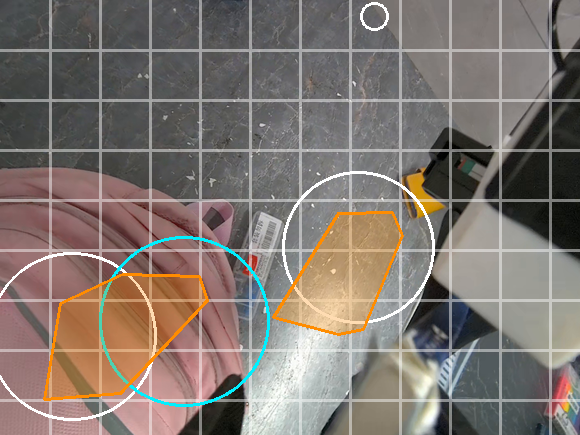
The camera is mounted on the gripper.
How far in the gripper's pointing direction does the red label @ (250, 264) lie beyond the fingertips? about 22.8 centimetres
